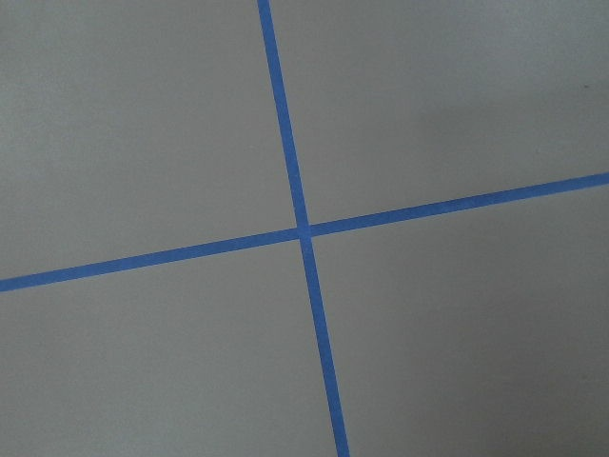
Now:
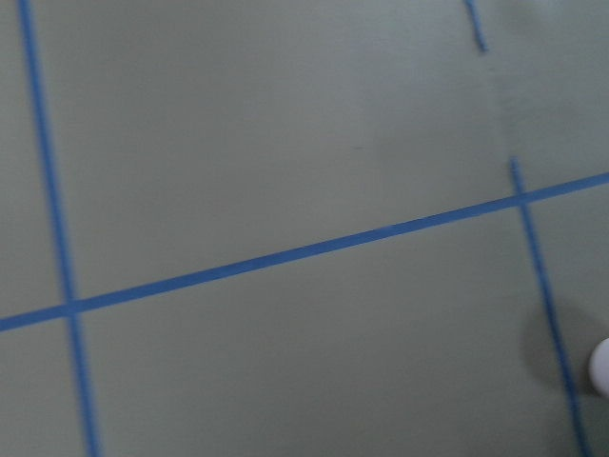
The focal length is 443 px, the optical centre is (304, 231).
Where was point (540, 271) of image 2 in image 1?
out of view
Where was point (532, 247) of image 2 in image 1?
out of view
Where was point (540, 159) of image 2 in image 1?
out of view
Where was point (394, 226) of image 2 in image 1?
out of view
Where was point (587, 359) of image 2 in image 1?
out of view
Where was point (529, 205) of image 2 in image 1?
out of view
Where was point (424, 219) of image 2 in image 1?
out of view
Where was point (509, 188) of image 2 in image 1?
out of view
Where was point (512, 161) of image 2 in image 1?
out of view
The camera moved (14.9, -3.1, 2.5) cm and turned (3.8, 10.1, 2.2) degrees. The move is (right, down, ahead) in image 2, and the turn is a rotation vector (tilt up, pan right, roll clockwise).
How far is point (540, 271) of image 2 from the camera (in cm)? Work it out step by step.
Match in image 1: out of view, so can't triangulate
Estimated depth ≈ 41.5 cm
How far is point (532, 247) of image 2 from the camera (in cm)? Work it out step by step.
Match in image 1: out of view, so can't triangulate
Estimated depth ≈ 41.6 cm
